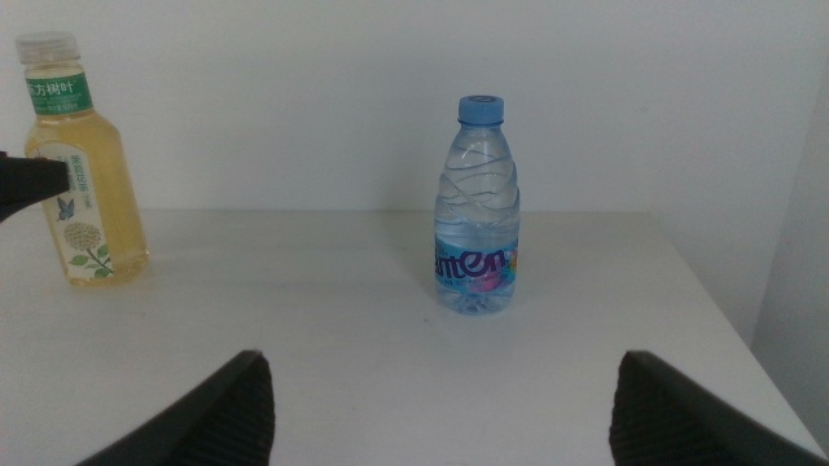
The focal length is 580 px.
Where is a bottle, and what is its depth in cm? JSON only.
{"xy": [479, 198], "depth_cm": 42.2}
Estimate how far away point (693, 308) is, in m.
0.464
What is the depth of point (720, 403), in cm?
9.3
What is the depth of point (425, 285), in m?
0.502
